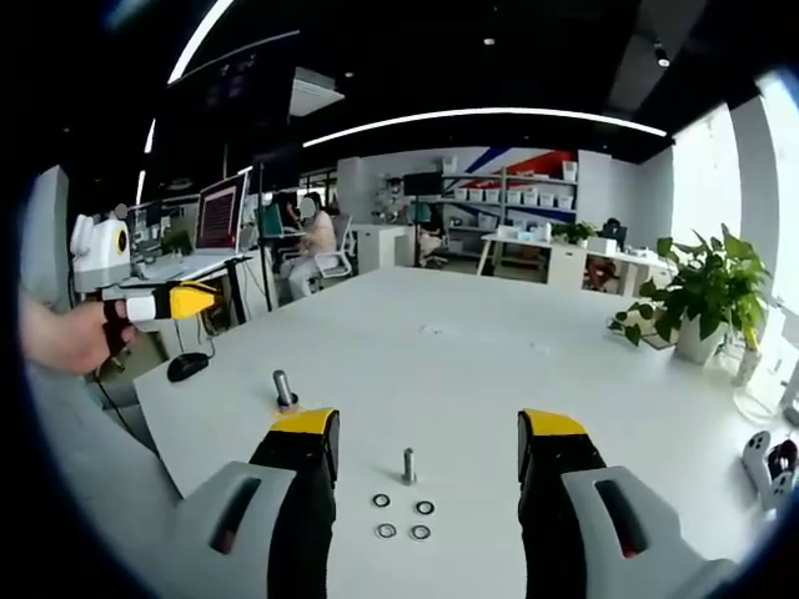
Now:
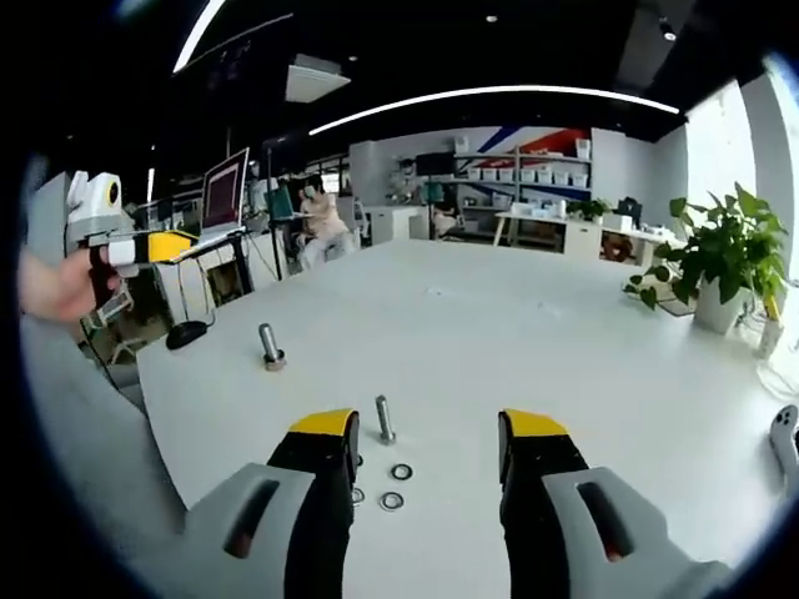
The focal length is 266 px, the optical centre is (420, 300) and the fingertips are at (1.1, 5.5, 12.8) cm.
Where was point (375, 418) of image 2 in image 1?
[400, 465]
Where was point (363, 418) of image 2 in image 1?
[386, 463]
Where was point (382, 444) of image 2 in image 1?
[405, 485]
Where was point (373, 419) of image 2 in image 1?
[398, 465]
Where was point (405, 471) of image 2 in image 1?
[428, 507]
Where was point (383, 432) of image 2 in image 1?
[406, 474]
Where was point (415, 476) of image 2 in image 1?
[436, 510]
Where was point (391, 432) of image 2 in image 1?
[413, 474]
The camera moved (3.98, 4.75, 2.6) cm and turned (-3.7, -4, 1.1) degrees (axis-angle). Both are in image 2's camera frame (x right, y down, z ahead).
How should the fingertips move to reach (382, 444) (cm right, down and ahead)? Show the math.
In image 1: (405, 485)
Lens distortion: noticeable, but triangulation still works here
Without the rotation = (405, 485) rotated by (3.7, 4, -1.1) degrees = (427, 460)
Shift in x = 427 - 382 = 45 px
Pixels from centre = 427 - 420 = 7 px
Depth = (focal length * move right - pixels from centre * move ahead) / shift = (266 * 3.98 - 7 * 2.6) / 45 = (1058.68 - 18.2) / 45 = 1040.48 / 45 = 23.1 cm
Right of the camera ~ -3.7 cm
Down from the camera ~ 14.1 cm
Offset = (right, down, depth) - fingertips = (-3.7, 14.1, 23.1) - (1.1, 5.5, 12.8) = (-4.8, 8.6, 10.3) cm
Between the fingers? no
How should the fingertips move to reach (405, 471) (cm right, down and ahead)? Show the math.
In image 1: (428, 507)
Lens distortion: too large to triangulate
Estimated depth ~ 19.5 cm
Right of the camera ~ -1.3 cm
Down from the camera ~ 14.8 cm
Offset = (right, down, depth) - fingertips = (-1.3, 14.8, 19.5) - (1.1, 5.5, 12.8) = (-2.4, 9.3, 6.7) cm
Between the fingers? no
